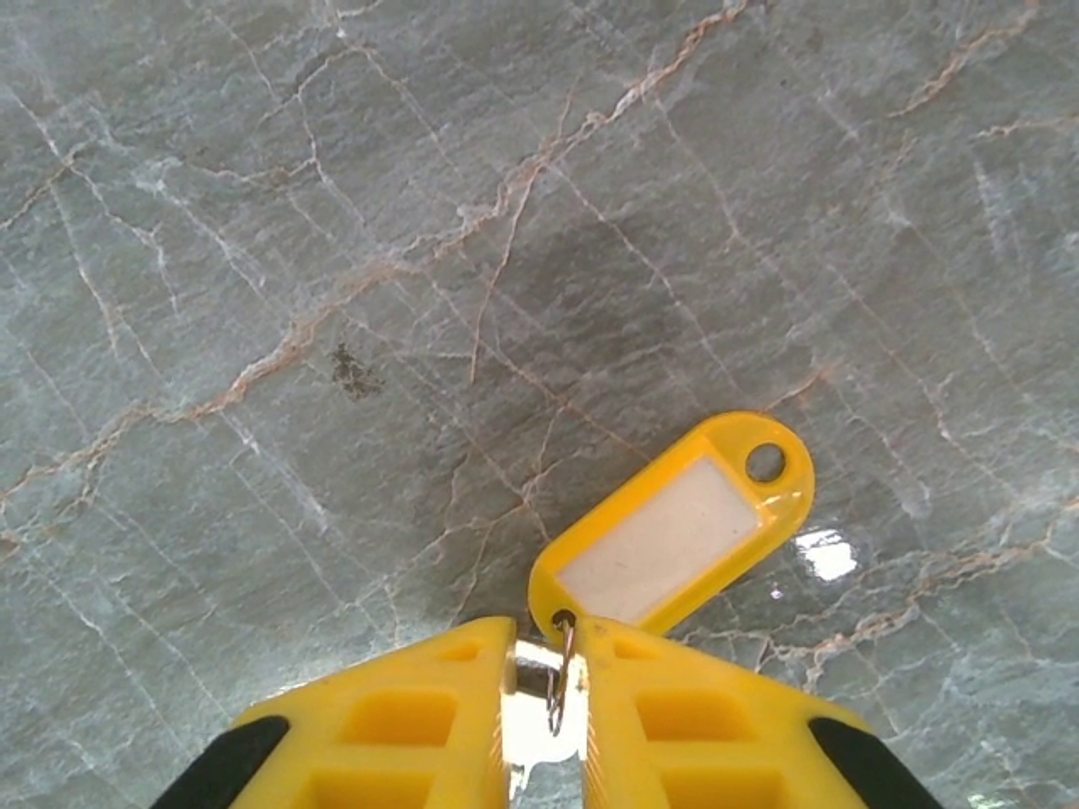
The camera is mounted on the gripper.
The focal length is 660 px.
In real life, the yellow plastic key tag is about 4.9 cm long.
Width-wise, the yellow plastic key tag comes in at 2.2 cm.
